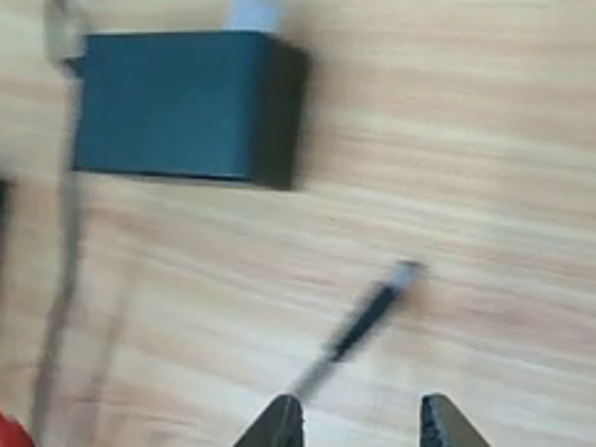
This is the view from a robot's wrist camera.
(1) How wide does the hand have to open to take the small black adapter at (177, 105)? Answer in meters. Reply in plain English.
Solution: The physical width of the small black adapter at (177, 105) comes out to 0.042 meters.
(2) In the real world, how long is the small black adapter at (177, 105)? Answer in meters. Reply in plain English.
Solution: The actual length of the small black adapter at (177, 105) is close to 0.071 meters.
